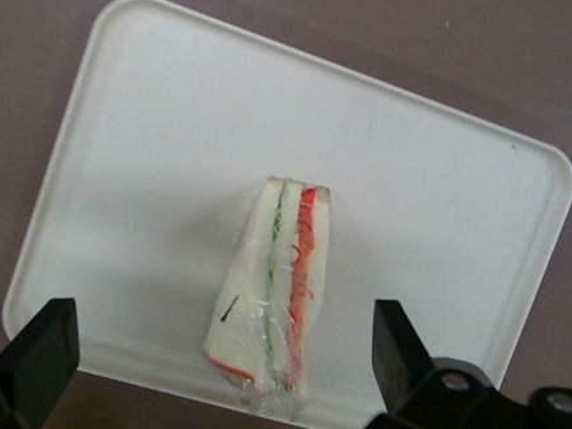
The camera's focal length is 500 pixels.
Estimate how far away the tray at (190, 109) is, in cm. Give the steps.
Physical span: about 38.1 cm
Edge pixels: (51, 158), (519, 332)
Apparent span = sqrt((519 - 51)^2 + (332 - 158)^2) = 499 px
Depth = focal length * physical span / apparent span = 500 * 38.1 / 499 = 38.2 cm
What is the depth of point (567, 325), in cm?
41.0
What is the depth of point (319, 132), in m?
0.367
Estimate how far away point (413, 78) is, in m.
0.374
